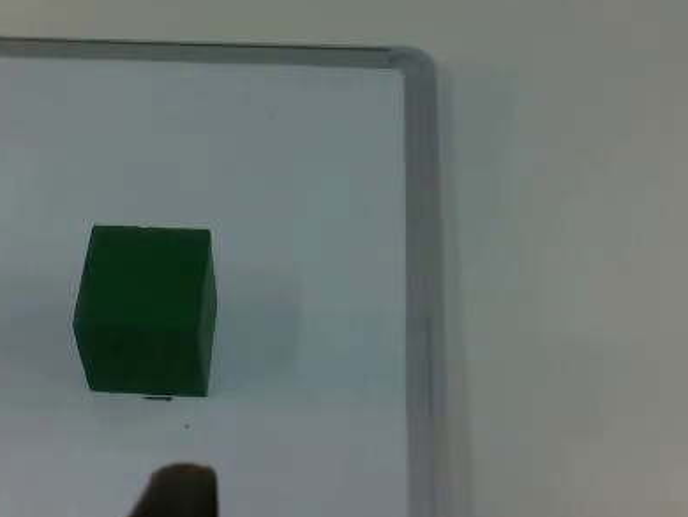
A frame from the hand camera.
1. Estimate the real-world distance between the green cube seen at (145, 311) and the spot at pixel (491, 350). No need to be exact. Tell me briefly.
6 inches or so.
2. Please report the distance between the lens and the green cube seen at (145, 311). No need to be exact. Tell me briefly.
16 inches, roughly.
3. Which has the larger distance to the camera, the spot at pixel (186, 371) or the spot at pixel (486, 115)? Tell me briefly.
The spot at pixel (486, 115).
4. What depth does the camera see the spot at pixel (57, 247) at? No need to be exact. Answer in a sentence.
It's roughly 19 inches from the lens.
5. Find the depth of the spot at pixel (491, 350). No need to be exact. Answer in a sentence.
Its depth is about 18 inches.
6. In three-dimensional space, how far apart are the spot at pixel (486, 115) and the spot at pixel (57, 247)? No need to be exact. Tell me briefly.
Somewhere around 9 inches.
